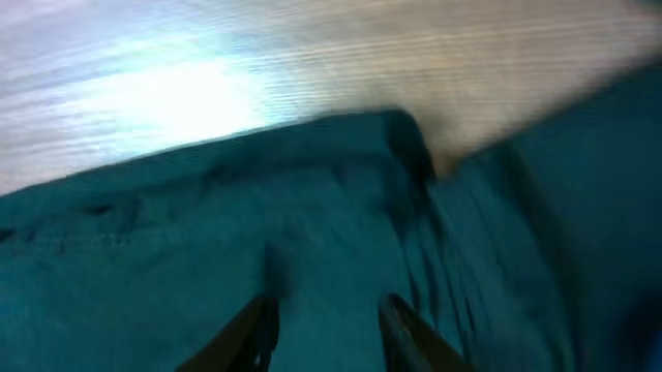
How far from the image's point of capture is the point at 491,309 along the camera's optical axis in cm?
16.8

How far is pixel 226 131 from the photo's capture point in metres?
0.209

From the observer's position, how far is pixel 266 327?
8.6 cm

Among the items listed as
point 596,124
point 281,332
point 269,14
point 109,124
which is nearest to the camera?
point 596,124

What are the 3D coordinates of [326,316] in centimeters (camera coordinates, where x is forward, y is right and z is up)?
(20.3, -0.1, -8.0)

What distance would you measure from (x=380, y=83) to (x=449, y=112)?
0.125 ft

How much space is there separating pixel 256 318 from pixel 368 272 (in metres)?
0.125

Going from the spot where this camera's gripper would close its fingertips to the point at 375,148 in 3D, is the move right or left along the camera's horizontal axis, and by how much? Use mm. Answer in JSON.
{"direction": "right", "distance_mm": 26}

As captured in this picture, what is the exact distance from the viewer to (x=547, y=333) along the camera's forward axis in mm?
162

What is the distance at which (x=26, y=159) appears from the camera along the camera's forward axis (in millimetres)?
274

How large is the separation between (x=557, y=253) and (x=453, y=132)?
0.075 m

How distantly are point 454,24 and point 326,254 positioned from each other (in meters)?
0.138

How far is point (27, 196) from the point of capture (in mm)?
277

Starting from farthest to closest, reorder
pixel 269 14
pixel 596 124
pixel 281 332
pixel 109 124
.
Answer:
pixel 109 124 > pixel 281 332 > pixel 269 14 > pixel 596 124

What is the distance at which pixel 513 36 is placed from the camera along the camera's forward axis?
152 mm

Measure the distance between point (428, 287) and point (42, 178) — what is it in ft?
1.005

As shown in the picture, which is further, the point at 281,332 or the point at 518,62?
the point at 281,332

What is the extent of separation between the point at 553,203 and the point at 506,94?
55 millimetres

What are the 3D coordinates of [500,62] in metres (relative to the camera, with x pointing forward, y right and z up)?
(0.156, 0.080, 0.057)

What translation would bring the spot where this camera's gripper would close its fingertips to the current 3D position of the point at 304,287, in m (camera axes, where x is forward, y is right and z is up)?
(0.109, -0.014, -0.028)

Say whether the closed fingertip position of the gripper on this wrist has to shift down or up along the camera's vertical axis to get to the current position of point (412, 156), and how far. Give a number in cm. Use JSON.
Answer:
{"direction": "up", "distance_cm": 5.0}

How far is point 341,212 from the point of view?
0.190 m

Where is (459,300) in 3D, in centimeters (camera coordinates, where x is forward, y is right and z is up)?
(17.3, 6.8, -6.0)

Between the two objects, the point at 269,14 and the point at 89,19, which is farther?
the point at 89,19

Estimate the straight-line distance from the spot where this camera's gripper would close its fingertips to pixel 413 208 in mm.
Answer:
96

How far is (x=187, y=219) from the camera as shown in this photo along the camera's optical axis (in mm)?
225

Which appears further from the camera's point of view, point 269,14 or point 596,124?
point 269,14
